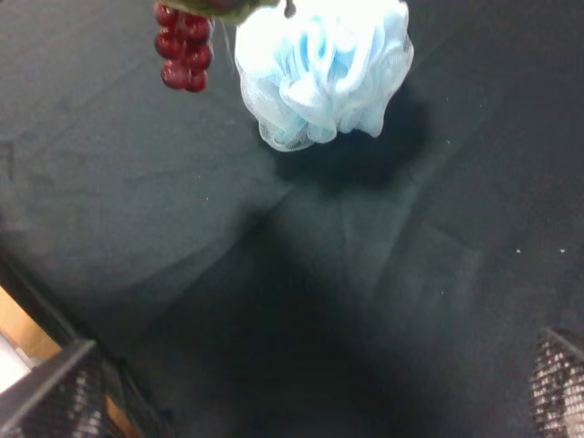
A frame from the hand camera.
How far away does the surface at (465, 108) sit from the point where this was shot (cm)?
48 centimetres.
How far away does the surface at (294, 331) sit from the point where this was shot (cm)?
39 centimetres.
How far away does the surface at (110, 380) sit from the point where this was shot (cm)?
38 centimetres.
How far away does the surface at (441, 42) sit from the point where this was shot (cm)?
53 centimetres.
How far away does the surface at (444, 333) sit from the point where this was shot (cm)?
38 centimetres.
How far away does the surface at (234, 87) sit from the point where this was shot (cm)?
52 centimetres.
